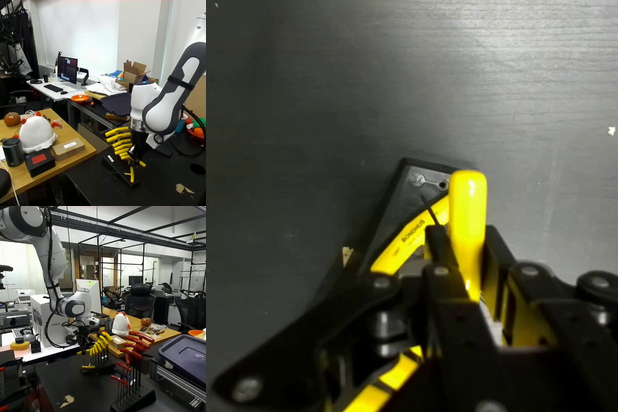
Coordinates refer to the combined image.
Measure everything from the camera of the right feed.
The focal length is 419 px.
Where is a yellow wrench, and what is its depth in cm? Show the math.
Position in the image: (467, 211)
Opposite edges: (448, 234), (484, 236)
Apparent size = √((484 − 448)² + (236 − 234)²) = 36 px
Physical size ≈ 1.3 cm
Depth = focal length × physical size ÷ apparent size = 419 × 1.3 ÷ 36 = 15.1 cm
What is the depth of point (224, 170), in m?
0.286
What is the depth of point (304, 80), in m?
0.270
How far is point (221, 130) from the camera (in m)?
0.278
